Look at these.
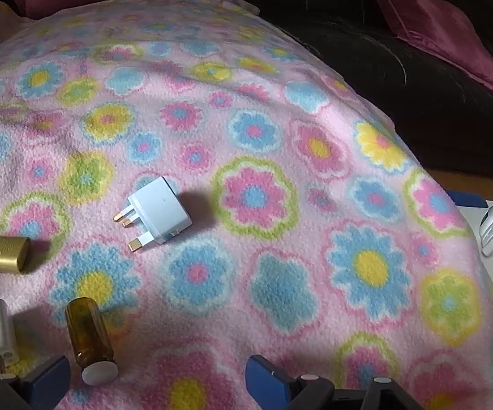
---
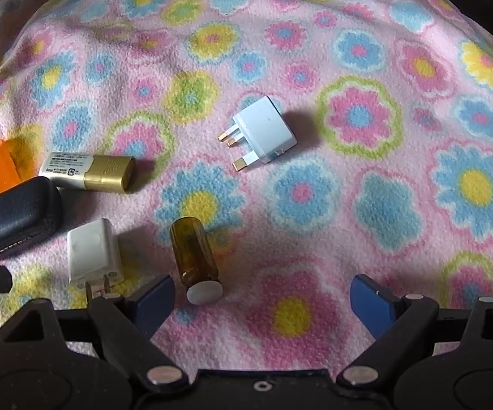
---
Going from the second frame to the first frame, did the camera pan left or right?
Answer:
right
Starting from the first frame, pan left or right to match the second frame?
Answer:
left
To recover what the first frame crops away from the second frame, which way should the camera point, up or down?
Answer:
down
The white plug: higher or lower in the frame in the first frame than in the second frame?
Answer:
lower
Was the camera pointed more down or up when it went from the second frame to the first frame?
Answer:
up
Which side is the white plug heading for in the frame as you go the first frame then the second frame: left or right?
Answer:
right
